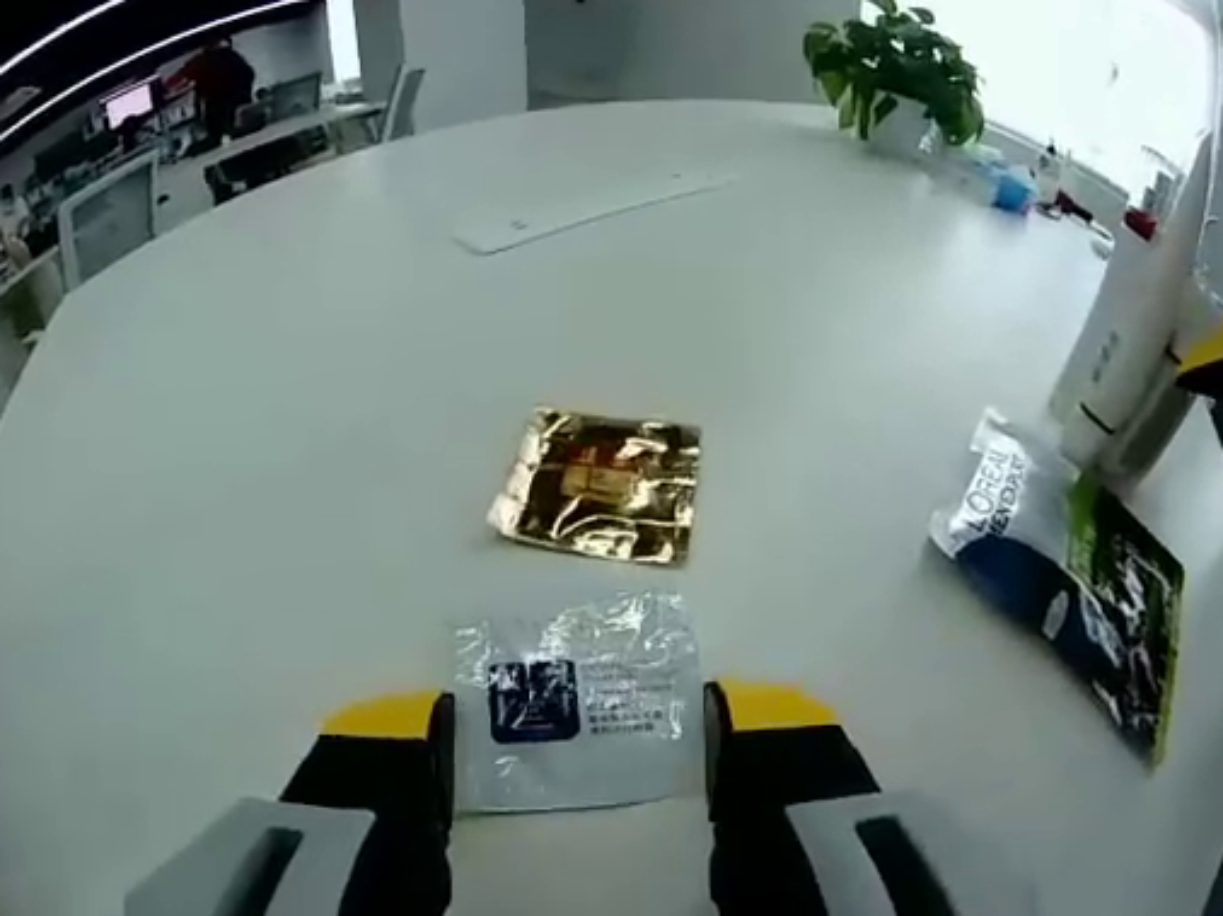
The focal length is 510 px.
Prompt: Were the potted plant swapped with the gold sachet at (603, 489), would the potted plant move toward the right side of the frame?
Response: no

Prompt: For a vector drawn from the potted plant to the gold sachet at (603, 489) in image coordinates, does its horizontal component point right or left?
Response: left

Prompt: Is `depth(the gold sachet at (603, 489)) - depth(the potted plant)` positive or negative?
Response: negative

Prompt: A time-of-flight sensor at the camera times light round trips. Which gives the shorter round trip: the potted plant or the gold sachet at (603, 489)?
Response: the gold sachet

